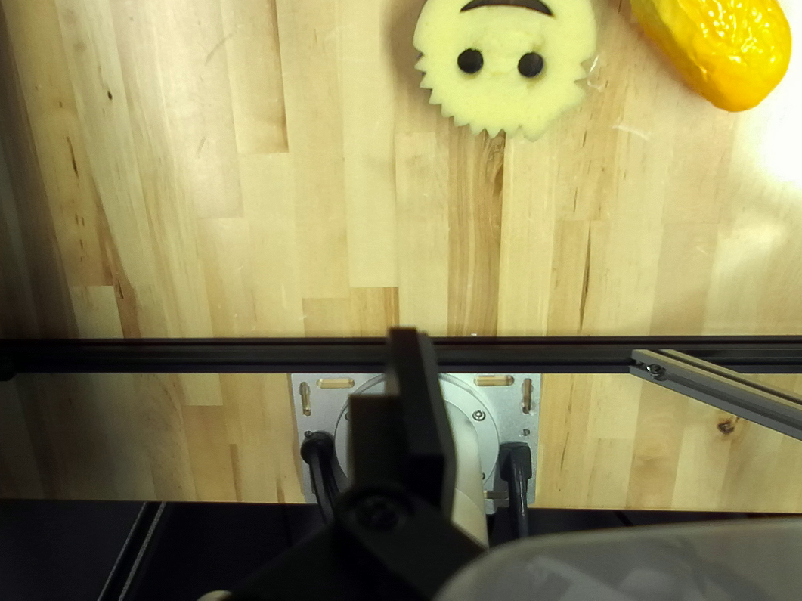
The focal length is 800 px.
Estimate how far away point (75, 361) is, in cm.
61.5
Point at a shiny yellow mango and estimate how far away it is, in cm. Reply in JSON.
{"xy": [707, 8], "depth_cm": 42.8}
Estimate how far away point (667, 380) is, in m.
0.54
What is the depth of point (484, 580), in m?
0.08
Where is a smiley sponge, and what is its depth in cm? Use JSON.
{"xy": [505, 20], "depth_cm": 45.2}
